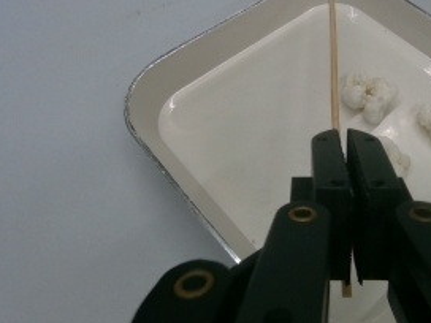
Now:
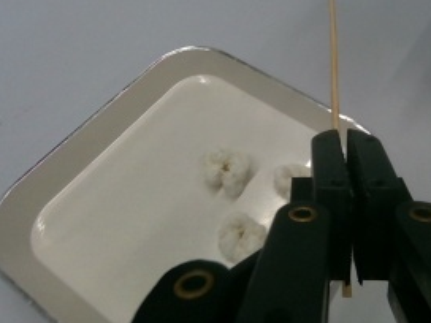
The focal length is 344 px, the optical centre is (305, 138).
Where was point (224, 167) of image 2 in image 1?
[367, 90]
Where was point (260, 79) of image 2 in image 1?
[412, 13]
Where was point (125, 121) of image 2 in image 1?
[263, 30]
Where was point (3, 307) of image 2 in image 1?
[127, 179]
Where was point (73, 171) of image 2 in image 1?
[207, 66]
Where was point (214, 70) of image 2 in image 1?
out of view
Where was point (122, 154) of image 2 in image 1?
[255, 61]
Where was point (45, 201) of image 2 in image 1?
[176, 88]
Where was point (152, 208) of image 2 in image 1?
[283, 118]
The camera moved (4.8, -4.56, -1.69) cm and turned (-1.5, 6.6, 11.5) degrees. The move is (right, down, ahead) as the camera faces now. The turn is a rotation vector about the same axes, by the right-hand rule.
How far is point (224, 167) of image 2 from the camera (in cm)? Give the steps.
Match in image 1: (367, 90)
Lens distortion: small
Without the rotation = (367, 90) rotated by (1.5, -6.6, -11.5) degrees = (316, 74)
Parallax in y = 74 - 167 = -93 px
Pixels from centre = 74 - 138 = -64 px
Depth = (focal length * move down - pixels from centre * move ahead) / parallax = (344 * (-4.56) - (-64) * (-1.69)) / (-93) = (-1568.64 - 108.16) / (-93) = -1676.8 / (-93) = 18.0 cm
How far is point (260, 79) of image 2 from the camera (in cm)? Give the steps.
Match in image 1: (412, 13)
Lens distortion: small
Without the rotation = (412, 13) rotated by (1.5, -6.6, -11.5) degrees = (344, -9)
Parallax in y = -9 - 79 = -88 px
Pixels from centre = -9 - 138 = -147 px
Depth = (focal length * move down - pixels from centre * move ahead) / parallax = (344 * (-4.56) - (-147) * (-1.69)) / (-88) = (-1568.64 - 248.43) / (-88) = -1817.07 / (-88) = 20.6 cm
